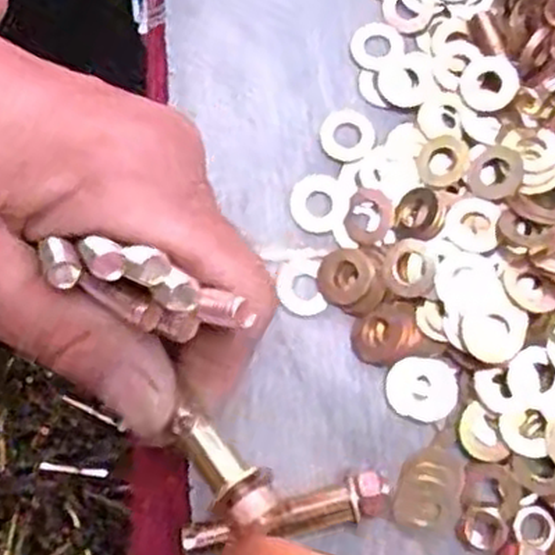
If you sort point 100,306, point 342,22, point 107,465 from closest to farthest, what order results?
point 100,306 → point 342,22 → point 107,465

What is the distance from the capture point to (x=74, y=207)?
179mm

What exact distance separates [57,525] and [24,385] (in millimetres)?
100

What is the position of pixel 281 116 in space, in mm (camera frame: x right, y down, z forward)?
(1, -49, 256)

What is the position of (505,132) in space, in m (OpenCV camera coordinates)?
(0.067, -0.042, 0.245)

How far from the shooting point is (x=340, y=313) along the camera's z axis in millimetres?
249

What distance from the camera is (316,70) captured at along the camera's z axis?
10.32 inches

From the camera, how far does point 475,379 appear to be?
237mm

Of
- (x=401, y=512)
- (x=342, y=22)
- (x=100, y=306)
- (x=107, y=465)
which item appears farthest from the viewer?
(x=107, y=465)

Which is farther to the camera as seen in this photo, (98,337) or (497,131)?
(497,131)

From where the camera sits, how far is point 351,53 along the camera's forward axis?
0.864 ft

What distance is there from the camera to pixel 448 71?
25.6 centimetres

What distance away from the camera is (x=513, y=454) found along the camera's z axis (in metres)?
0.232

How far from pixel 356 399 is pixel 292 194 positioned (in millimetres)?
63

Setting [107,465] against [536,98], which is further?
[107,465]

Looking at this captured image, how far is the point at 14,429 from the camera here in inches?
24.31

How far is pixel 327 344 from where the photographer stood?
0.809 ft

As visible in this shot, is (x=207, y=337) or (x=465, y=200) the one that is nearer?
(x=207, y=337)

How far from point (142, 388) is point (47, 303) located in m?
0.028

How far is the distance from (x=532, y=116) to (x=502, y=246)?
0.137ft

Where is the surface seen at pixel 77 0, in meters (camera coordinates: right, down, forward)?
(-0.062, -0.086, 0.262)

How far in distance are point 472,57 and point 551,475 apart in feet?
0.404

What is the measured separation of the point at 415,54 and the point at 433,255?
2.62 inches
